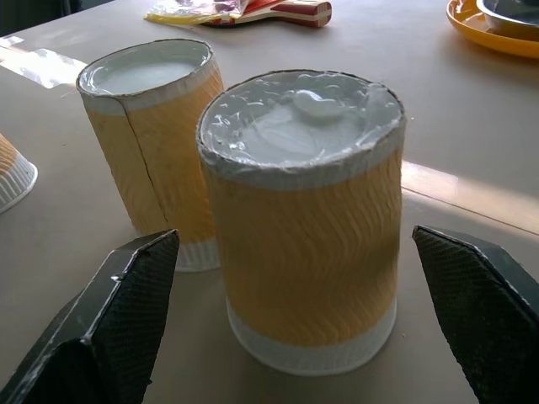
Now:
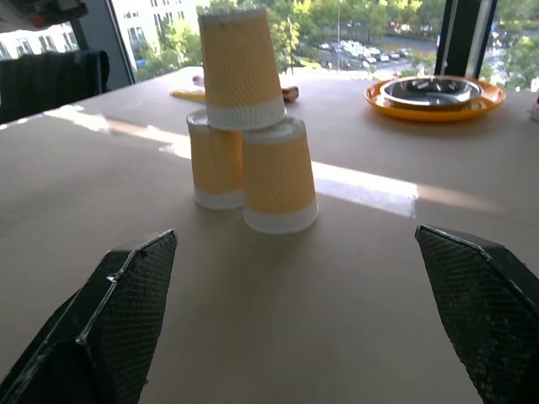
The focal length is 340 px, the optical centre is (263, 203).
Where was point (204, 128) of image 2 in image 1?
[119, 109]
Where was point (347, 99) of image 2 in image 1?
[410, 22]
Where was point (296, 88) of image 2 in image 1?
[327, 4]
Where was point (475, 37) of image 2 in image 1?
out of view
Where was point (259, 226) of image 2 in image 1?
[263, 358]
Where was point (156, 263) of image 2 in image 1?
on the gripper
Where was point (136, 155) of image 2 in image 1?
[66, 127]
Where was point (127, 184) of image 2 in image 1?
[30, 194]
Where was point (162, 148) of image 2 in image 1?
hidden
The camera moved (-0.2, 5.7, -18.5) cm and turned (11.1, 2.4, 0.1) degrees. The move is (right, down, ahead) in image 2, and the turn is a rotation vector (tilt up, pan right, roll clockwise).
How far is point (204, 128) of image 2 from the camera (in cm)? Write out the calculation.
Same point in image 1: (119, 109)
Lens distortion: small
With the camera's turn undone = (119, 109) rotated by (-11.1, -2.4, -0.1) degrees = (107, 176)
Shift in x = 107 − 204 = -97 px
Pixels from centre = 107 − 263 = -156 px
Depth = (focal length × move right − pixels from centre × move ahead) ÷ shift = (340 × (-0.2) − (-156) × (-18.5)) ÷ (-97) = (-68 − 2886) ÷ (-97) = -2954 ÷ (-97) = 30.5 cm
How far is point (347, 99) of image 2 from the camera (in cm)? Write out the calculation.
Same point in image 1: (410, 22)
Lens distortion: small
With the camera's turn undone = (410, 22) rotated by (-11.1, -2.4, -0.1) degrees = (383, 101)
Shift in x = 383 − 347 = 36 px
Pixels from centre = 383 − 263 = 120 px
Depth = (focal length × move right − pixels from centre × move ahead) ÷ shift = (340 × (-0.2) − 120 × (-18.5)) ÷ 36 = (-68 − (-2220)) ÷ 36 = 2152 ÷ 36 = 59.8 cm
